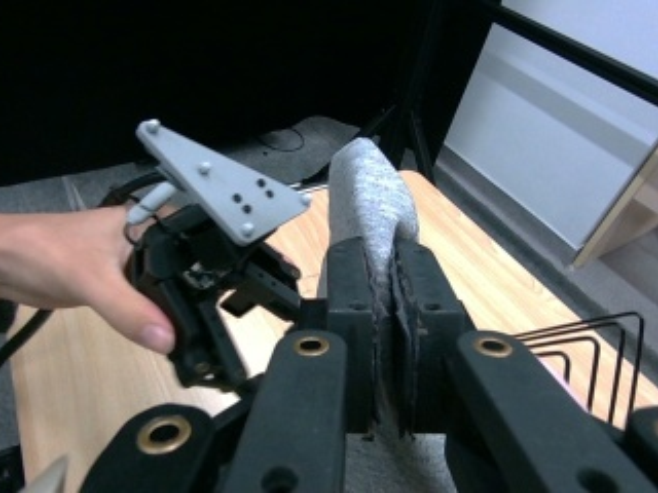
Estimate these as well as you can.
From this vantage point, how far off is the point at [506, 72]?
1.56 m.

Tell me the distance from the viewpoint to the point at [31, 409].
0.39 m.

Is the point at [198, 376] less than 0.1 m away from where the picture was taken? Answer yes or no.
No.

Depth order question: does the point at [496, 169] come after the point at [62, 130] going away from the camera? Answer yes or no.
Yes.

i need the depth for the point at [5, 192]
1.39 m.

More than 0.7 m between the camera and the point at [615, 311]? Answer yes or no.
Yes.

